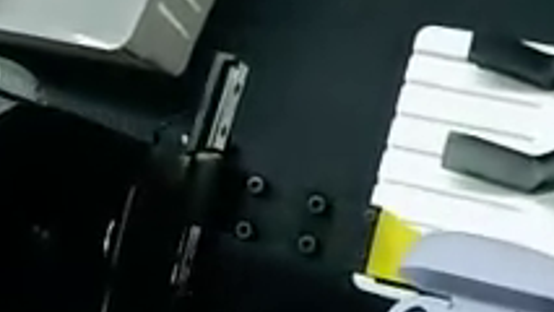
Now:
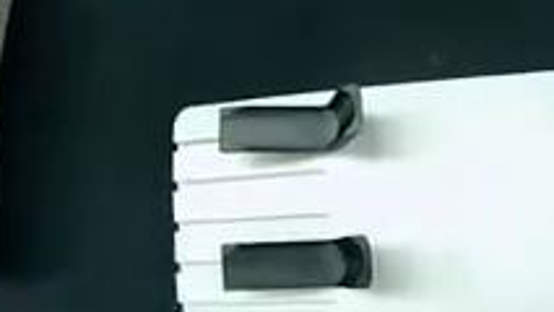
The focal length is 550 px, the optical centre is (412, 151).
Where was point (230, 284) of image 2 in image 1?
[447, 164]
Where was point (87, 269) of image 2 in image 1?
[287, 131]
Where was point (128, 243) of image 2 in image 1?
[329, 123]
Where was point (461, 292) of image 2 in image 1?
out of view
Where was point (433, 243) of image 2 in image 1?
out of view
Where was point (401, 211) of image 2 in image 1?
out of view
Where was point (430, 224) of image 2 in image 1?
out of view
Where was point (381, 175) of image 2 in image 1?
out of view
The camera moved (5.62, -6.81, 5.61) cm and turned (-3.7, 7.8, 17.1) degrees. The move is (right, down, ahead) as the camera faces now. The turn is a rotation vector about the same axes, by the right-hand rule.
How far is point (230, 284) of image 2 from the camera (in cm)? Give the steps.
In image 1: (447, 164)
Lens distortion: too large to triangulate
Estimated depth ≈ 22.0 cm
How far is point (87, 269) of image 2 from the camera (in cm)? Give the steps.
In image 1: (287, 131)
Lens distortion: too large to triangulate
Estimated depth ≈ 26.1 cm
